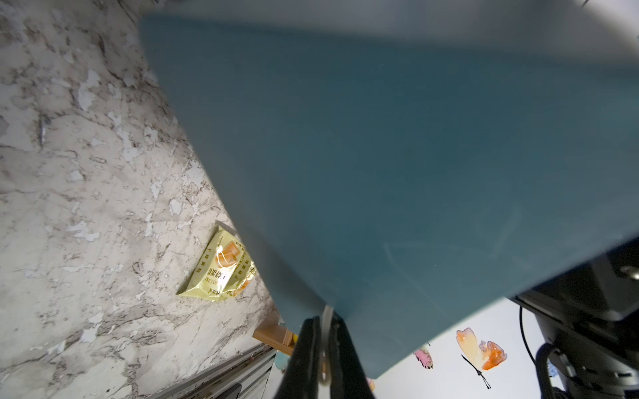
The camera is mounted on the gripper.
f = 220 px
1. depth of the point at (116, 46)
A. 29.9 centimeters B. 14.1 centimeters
B
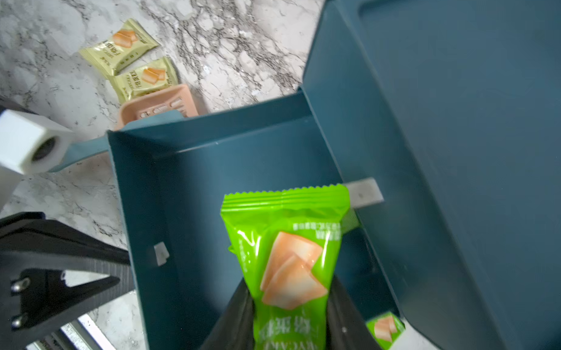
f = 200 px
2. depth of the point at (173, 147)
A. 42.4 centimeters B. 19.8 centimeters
B
